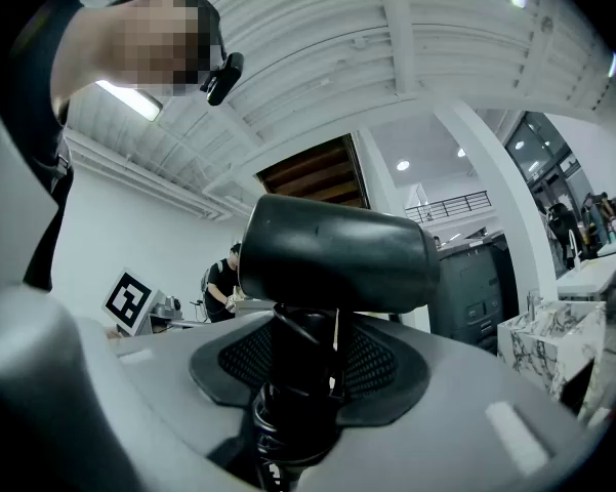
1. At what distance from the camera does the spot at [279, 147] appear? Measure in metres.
1.49m
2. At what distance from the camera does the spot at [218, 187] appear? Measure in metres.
2.01m
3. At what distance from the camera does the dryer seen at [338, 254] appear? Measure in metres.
0.08m
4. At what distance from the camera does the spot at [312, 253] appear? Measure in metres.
0.08m
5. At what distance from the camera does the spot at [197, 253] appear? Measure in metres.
2.40m
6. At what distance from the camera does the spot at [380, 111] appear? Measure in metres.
1.10m
